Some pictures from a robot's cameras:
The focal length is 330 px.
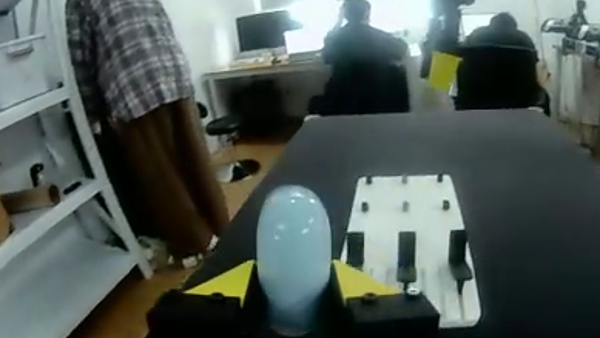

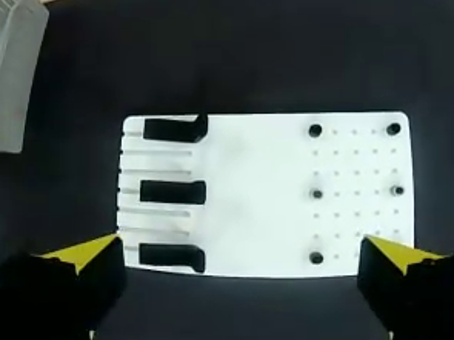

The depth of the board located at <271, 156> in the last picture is 30.9 cm.
